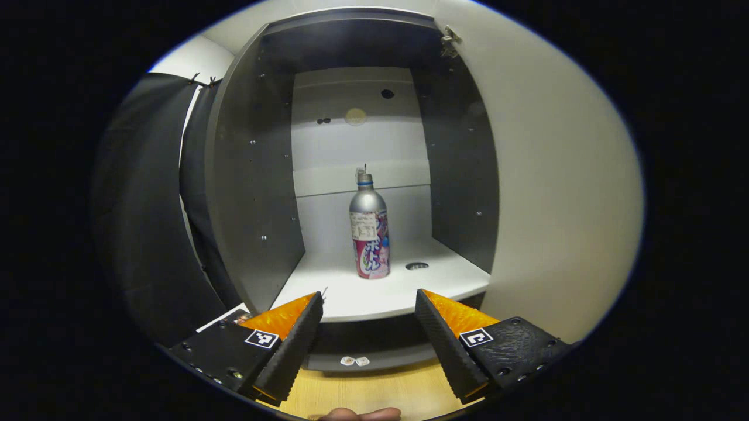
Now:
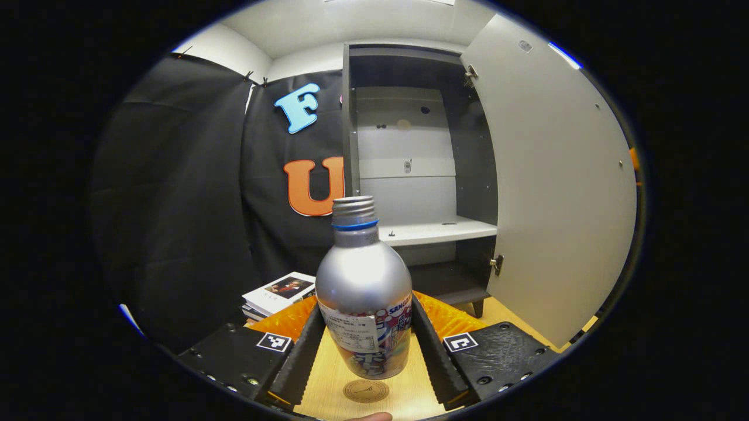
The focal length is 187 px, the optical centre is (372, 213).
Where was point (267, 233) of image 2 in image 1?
[218, 256]
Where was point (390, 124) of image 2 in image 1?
[336, 116]
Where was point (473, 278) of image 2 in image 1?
hidden
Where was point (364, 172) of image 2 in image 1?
[301, 188]
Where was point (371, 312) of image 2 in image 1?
moved
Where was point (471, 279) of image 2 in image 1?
hidden
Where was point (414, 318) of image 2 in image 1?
on the gripper
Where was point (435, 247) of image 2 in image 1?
hidden
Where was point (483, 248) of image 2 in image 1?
hidden
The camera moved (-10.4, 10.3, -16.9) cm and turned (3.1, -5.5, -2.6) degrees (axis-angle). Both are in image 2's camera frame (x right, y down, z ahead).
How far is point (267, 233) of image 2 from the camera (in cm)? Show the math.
Match in image 1: (218, 256)
Lens distortion: too large to triangulate
Depth ≈ 79.1 cm
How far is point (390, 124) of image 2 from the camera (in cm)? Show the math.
Match in image 1: (336, 116)
Lens distortion: too large to triangulate
Depth ≈ 60.8 cm
